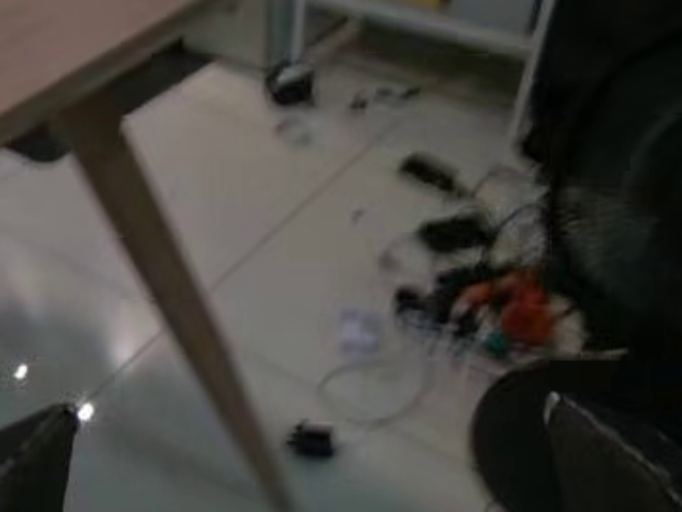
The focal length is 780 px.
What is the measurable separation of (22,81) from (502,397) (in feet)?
2.882

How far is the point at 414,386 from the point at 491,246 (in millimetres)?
338

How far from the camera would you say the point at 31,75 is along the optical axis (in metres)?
0.355

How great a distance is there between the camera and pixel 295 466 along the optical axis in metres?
1.011

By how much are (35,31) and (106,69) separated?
0.048 m

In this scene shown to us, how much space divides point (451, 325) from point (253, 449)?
1.487 ft

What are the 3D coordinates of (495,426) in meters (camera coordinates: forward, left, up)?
(1.064, -0.205, -0.229)

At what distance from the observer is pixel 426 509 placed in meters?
0.973

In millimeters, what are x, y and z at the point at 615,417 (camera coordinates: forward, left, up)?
(100, -34, -20)

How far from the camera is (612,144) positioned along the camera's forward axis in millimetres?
750

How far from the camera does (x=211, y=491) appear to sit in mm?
971

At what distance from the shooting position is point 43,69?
14.17 inches

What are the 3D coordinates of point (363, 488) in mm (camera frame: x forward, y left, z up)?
(990, -28, -296)

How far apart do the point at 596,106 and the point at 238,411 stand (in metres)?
0.449

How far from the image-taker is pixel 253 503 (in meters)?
0.962

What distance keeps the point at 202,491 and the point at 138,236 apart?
47.5cm

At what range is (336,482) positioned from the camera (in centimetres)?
99.6

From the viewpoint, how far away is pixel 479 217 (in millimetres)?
1407
